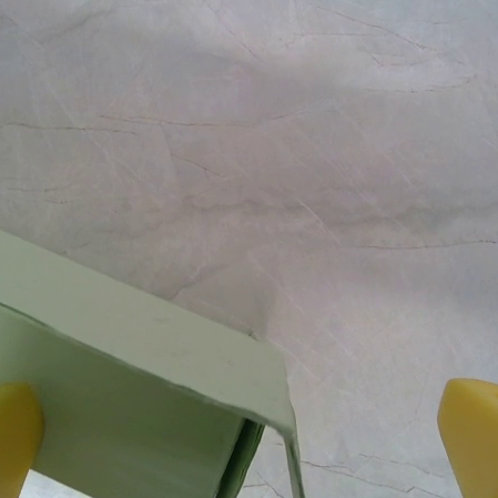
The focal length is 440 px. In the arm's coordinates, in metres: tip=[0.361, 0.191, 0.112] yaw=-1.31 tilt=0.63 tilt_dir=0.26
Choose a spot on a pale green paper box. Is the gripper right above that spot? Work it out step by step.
Pale green paper box: at (159, 396)
Where the gripper would land: (235, 404)
Gap right in the picture ≈ -0.016 m
Gap up in the picture ≈ 0.001 m
Picture right, in the arm's axes = (cos(yaw), sin(yaw)) = (cos(-1.31), sin(-1.31)) = (0.258, -0.966)
Picture up, in the arm's axes = (-sin(yaw), cos(yaw)) = (0.966, 0.258)
Move = gap right × picture right + gap up × picture up = -0.016 × (0.258, -0.966) + 0.001 × (0.966, 0.258) = (-0.003, 0.016) m
Target = tip + move = (0.361, 0.191) + (-0.003, 0.016) = (0.358, 0.207) m
Distance to move = √((-0.003)² + 0.016²) = 0.016 m
Lined up (within 0.02 m)? 0.016 < 0.02, so yes
